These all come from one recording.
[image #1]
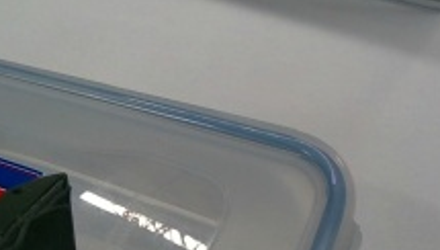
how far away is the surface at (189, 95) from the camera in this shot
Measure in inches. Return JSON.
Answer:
{"result_in": 9.3}
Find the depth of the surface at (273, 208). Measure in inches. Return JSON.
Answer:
{"result_in": 7.3}
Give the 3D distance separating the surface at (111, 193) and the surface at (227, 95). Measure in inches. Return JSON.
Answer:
{"result_in": 3.0}
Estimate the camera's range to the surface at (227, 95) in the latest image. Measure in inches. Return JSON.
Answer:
{"result_in": 9.1}
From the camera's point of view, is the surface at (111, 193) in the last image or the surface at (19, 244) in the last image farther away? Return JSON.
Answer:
{"result": "surface at (111, 193) in the last image"}
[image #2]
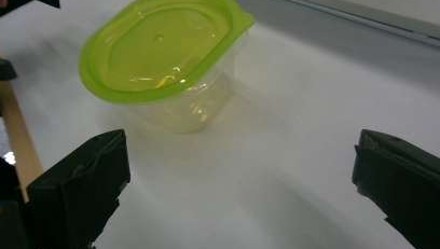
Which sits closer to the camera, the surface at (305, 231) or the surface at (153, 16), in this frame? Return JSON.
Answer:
{"result": "surface at (305, 231)"}
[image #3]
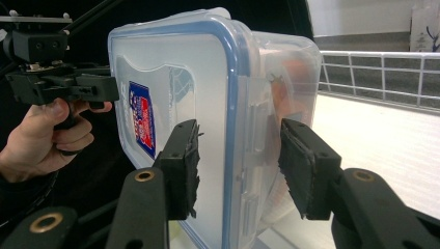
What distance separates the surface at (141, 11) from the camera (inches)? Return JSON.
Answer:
{"result_in": 44.1}
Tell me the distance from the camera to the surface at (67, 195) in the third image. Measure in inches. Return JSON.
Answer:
{"result_in": 46.0}
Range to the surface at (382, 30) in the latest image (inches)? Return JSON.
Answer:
{"result_in": 56.0}
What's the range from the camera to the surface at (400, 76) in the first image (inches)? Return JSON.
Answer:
{"result_in": 8.7}
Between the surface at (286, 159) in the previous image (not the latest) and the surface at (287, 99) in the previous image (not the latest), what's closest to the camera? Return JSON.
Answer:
{"result": "surface at (286, 159) in the previous image (not the latest)"}
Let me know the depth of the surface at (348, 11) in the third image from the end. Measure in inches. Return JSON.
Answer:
{"result_in": 10.2}
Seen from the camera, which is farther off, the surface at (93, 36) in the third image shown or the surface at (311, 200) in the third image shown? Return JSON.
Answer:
{"result": "surface at (93, 36) in the third image shown"}
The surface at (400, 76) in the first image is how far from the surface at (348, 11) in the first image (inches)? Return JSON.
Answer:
{"result_in": 2.3}
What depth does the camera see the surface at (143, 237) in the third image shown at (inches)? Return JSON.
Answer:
{"result_in": 1.8}
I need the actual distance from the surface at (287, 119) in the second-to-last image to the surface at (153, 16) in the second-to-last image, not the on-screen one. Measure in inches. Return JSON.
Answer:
{"result_in": 4.7}
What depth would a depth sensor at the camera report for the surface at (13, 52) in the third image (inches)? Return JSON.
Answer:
{"result_in": 9.1}
